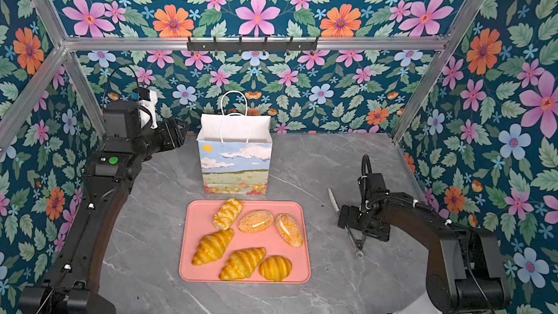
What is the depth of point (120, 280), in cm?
87.9
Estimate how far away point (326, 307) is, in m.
0.829
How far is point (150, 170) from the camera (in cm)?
113.5
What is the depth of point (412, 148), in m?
1.179
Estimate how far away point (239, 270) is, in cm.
85.0
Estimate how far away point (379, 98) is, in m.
1.134
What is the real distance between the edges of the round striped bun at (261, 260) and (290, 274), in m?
0.089
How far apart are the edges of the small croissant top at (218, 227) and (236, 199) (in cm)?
10.8
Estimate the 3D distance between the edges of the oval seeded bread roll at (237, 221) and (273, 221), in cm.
11.0
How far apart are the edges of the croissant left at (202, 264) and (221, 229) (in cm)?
11.3
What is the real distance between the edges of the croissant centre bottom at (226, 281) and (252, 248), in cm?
11.6
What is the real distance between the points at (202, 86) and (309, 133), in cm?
48.3
